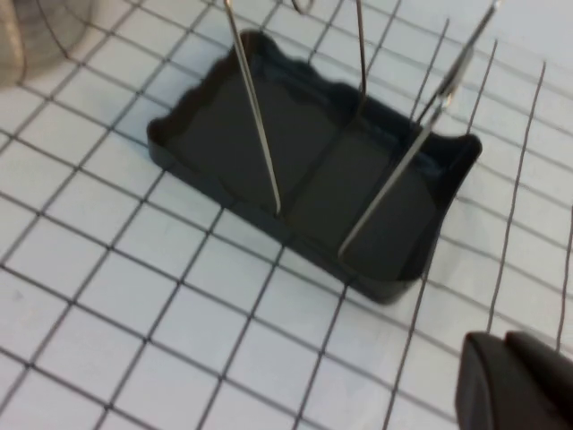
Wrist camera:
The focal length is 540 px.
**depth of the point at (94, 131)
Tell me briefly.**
Seen from the camera, the point at (94, 131) lies at a depth of 15.3 in.

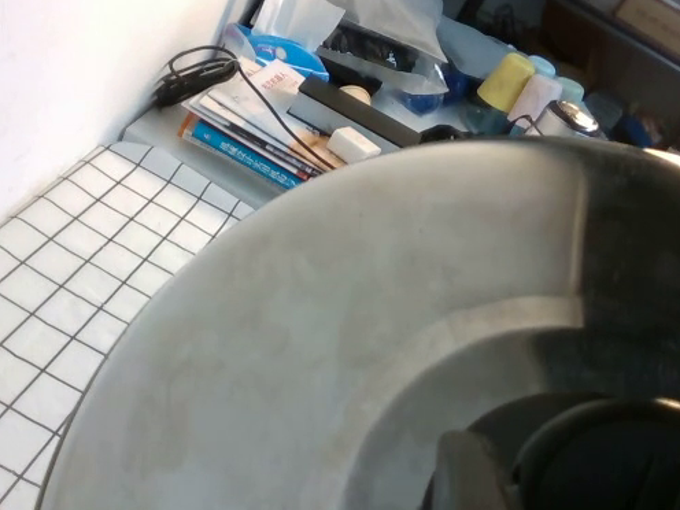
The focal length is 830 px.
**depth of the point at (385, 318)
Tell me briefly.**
Seen from the camera, the point at (385, 318) lies at a depth of 7.1 in.

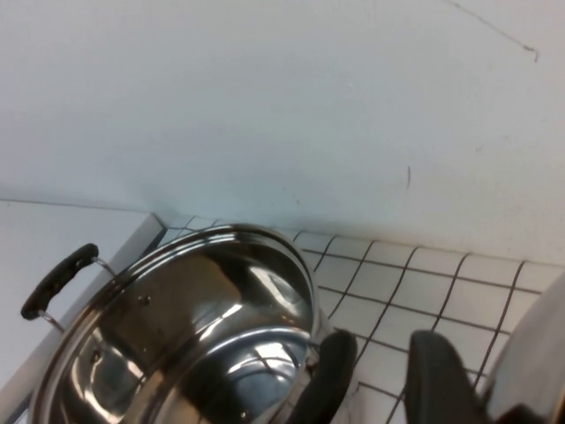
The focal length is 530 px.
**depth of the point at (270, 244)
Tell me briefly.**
Seen from the camera, the point at (270, 244) lies at a depth of 17.4 in.

